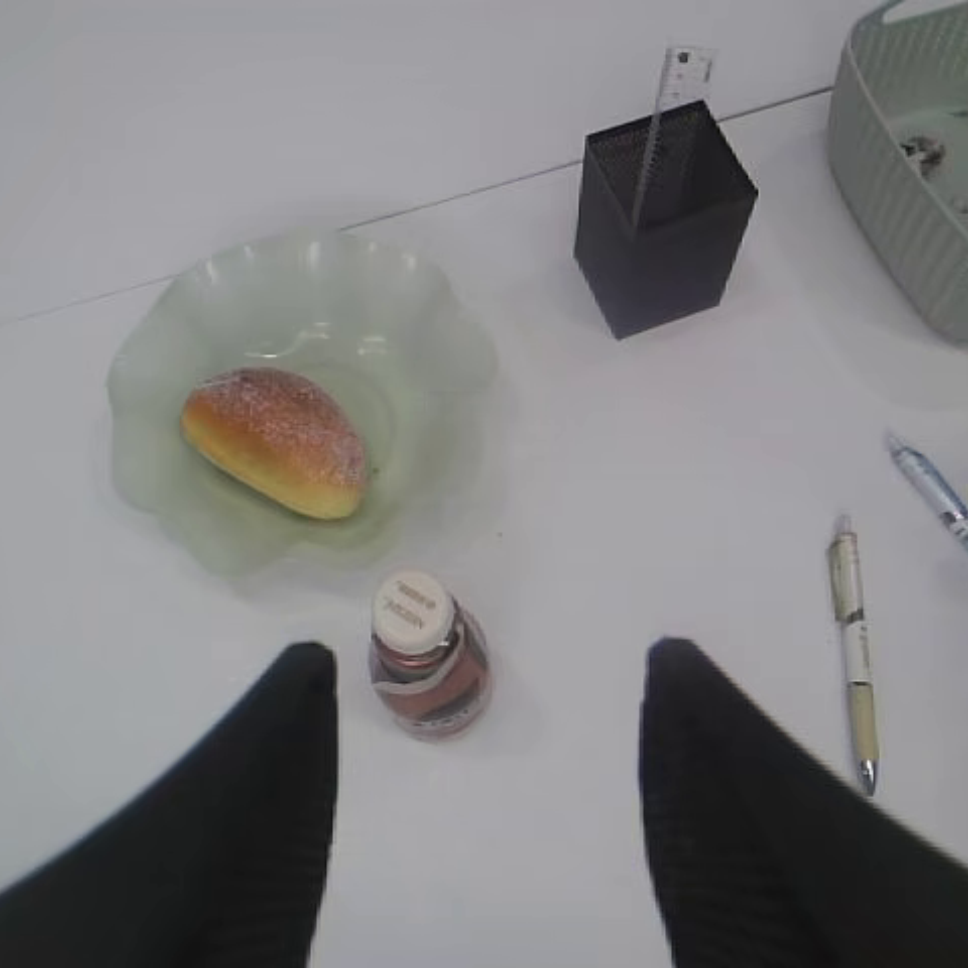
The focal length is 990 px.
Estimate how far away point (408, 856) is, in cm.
50.2
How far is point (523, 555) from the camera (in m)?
0.566
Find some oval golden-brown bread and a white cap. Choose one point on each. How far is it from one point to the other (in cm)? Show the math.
Oval golden-brown bread: at (271, 428), depth ≈ 53.3 cm
White cap: at (414, 610), depth ≈ 38.5 cm
Gap across the image ≈ 11.3 cm
Depth gap = 53.3 - 38.5 = 14.8 cm
Distance = sqrt(gap across the image^2 + depth gap^2) = sqrt(11.3^2 + 14.8^2) = 18.6 cm
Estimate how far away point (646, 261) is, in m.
0.548
